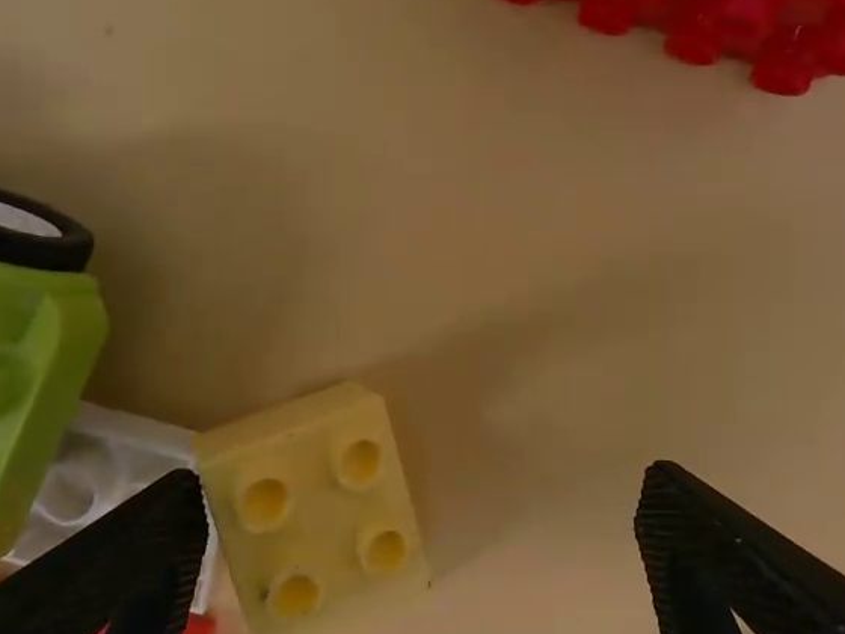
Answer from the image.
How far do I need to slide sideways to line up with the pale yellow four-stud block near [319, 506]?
left by 0.7 in
